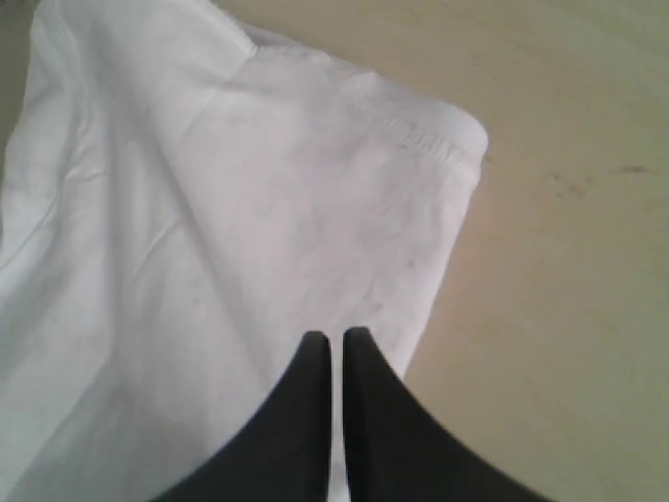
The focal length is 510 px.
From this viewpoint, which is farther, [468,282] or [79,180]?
[79,180]

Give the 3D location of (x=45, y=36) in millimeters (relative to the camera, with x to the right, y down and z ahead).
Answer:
(-184, -125, 334)

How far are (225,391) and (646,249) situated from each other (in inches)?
7.70

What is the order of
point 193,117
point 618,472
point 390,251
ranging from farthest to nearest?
point 193,117 > point 390,251 > point 618,472

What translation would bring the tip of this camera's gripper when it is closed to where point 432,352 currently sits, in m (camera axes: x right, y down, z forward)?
(0.042, 0.019, 0.104)

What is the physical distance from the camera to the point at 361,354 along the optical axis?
0.335 ft

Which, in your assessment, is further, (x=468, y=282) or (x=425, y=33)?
(x=425, y=33)

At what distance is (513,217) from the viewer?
0.238 m

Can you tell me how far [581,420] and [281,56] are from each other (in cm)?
23.3

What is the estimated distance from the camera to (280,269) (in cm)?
25.2

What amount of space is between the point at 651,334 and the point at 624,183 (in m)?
0.067

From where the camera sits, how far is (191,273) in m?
0.261

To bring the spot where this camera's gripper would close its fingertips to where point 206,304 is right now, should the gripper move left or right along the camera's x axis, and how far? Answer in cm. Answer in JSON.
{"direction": "left", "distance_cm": 6.4}

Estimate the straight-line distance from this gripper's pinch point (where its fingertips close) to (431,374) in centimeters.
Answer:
11.3

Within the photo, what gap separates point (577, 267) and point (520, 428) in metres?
0.073

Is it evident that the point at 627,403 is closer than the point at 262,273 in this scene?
Yes

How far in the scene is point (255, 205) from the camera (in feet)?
0.875

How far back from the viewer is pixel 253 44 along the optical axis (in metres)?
0.301

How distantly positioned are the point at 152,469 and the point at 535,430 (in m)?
0.166

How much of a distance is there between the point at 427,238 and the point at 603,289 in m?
0.077

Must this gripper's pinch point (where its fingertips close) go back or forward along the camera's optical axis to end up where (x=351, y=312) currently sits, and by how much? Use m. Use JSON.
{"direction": "forward", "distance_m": 0.117}

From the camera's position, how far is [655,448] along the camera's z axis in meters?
0.197

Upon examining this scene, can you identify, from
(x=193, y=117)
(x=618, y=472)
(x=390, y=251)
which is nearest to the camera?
(x=618, y=472)

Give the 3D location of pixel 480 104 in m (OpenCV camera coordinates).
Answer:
(0.074, -0.064, 0.261)

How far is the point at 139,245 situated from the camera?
27.2cm

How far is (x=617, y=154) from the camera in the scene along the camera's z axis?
238mm

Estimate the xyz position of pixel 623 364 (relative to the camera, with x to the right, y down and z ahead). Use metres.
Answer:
(0.117, 0.054, 0.210)
